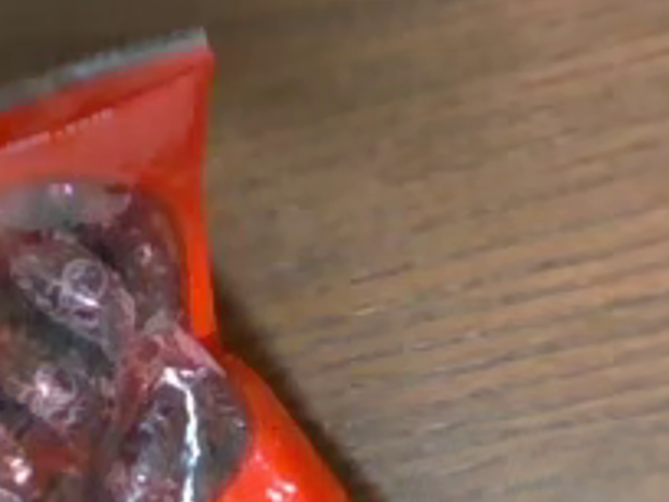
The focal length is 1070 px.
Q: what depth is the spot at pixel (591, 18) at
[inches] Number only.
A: 9.3
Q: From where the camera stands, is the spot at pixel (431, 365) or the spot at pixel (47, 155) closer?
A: spot at pixel (47, 155)
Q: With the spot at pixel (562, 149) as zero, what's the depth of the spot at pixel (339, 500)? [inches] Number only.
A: -1.2
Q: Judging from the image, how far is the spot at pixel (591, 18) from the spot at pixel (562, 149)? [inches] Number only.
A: 1.2
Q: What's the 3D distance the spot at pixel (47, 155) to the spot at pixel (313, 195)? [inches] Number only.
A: 2.5
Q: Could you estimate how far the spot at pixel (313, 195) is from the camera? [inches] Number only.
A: 9.0
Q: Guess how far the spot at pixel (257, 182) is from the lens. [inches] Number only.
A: 9.0
